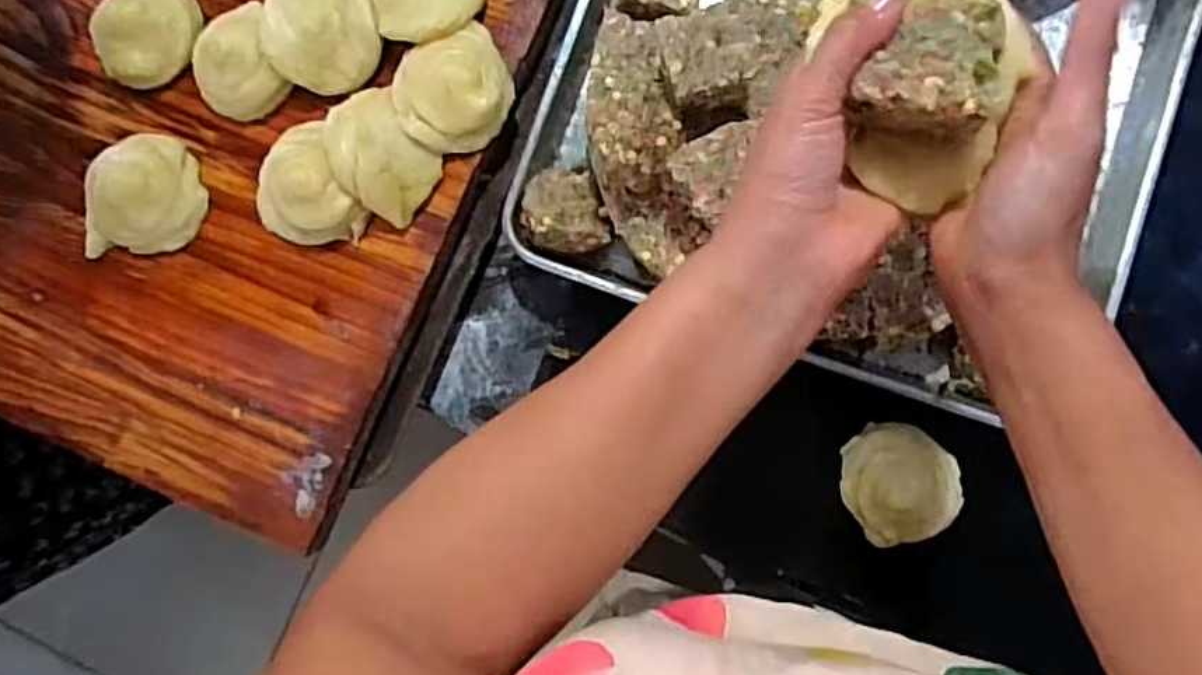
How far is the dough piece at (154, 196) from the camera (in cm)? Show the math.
Opposite edges: (83, 196), (209, 196)
True size ≈ 9.1 cm
Apparent size = 209 − 83 = 126 px
Focal length ≈ 810 px
Depth = focal length × true size ÷ apparent size = 810 × 9.1 ÷ 126 = 58.5 cm
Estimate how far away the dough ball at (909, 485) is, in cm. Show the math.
Opposite edges: (894, 422), (894, 547)
True size ≈ 8.6 cm
Apparent size = 547 − 422 = 125 px
Depth = focal length × true size ÷ apparent size = 810 × 8.6 ÷ 125 = 55.7 cm
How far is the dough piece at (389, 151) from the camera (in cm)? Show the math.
Opposite edges: (329, 111), (411, 223)
True size ≈ 9.7 cm
Apparent size = √((411 − 329)² + (223 − 111)²) = 139 px
Depth = focal length × true size ÷ apparent size = 810 × 9.7 ÷ 139 = 56.5 cm
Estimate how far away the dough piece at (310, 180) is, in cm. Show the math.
Opposite edges: (312, 120), (312, 246)
True size ≈ 8.8 cm
Apparent size = 246 − 120 = 126 px
Depth = focal length × true size ÷ apparent size = 810 × 8.8 ÷ 126 = 56.6 cm
